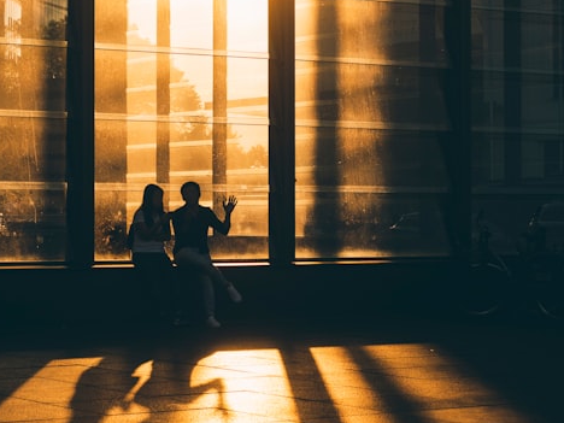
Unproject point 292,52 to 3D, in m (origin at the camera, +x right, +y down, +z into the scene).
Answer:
(0.12, -1.95, 17.92)

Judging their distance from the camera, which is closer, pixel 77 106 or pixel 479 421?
pixel 479 421

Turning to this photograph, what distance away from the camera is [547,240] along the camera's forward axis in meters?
20.0

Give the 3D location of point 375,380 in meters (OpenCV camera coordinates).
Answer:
(0.72, 1.31, 11.49)

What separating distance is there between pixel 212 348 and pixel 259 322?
10.1 feet

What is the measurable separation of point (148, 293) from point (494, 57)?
20.1 ft

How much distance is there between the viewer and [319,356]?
524 inches

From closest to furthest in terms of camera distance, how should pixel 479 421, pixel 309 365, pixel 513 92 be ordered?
pixel 479 421
pixel 309 365
pixel 513 92

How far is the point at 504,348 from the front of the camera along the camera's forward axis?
46.4ft

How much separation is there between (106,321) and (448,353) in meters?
4.38

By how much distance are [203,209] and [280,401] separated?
6.54 m

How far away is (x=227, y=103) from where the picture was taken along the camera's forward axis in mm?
17644

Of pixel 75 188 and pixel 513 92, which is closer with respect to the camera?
pixel 75 188

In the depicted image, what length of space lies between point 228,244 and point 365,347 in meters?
3.74

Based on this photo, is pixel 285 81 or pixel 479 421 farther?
pixel 285 81

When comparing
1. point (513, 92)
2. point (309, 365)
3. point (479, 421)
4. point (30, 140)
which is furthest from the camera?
point (513, 92)

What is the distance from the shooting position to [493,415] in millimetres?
9563

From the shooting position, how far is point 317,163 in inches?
720

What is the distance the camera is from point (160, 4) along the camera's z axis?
17302mm

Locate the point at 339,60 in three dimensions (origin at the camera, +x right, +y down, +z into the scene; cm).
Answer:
(72, -190, 1846)

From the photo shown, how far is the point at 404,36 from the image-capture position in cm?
1904

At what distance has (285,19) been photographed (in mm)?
17904

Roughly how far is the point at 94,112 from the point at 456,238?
5240 millimetres
